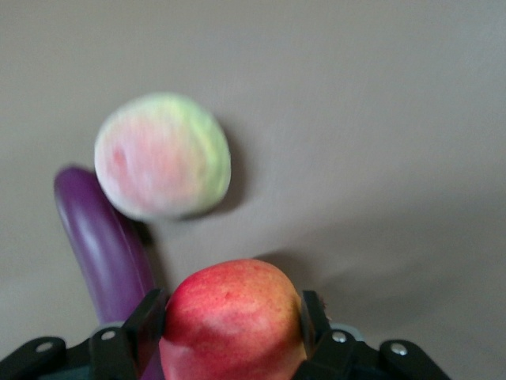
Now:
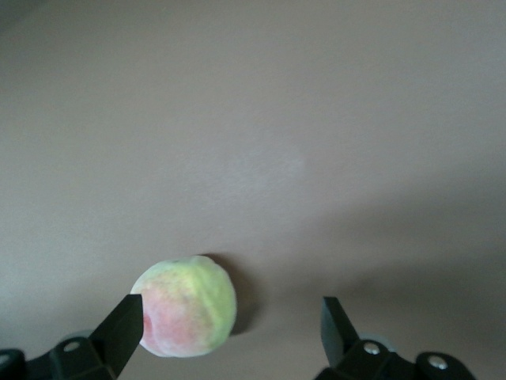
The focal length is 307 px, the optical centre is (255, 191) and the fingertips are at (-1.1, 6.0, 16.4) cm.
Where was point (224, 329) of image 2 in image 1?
[219, 172]
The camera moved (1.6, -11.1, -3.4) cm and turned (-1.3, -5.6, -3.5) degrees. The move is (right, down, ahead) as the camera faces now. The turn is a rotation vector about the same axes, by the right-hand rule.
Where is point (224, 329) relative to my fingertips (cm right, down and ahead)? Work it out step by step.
Same point in image 1: (219, 172)
Lens distortion: small
Without the rotation = (219, 172) rotated by (1.3, 5.6, 3.5) degrees = (251, 164)
Disparity in y = 164 − 329 = -165 px
Pixels from centre = 164 − 191 = -27 px
Depth = (focal length × move down − pixels from centre × move ahead) / disparity = (307 × (-11.1) − (-27) × (-3.4)) / (-165) = (-3407.7 − 91.8) / (-165) = -3499.5 / (-165) = 21.2 cm
Right of the camera = (x − centre x) × depth / focal length = (224 − 255) × 21.2 / 307 = -2.1 cm
Down from the camera = (y − centre y) × depth / focal length = (329 − 191) × 21.2 / 307 = 9.5 cm
Offset = (right, down, depth) − fingertips = (-2.1, 9.5, 21.2) − (-1.1, 6.0, 16.4) = (-1.0, 3.5, 4.8) cm
Between the fingers? no
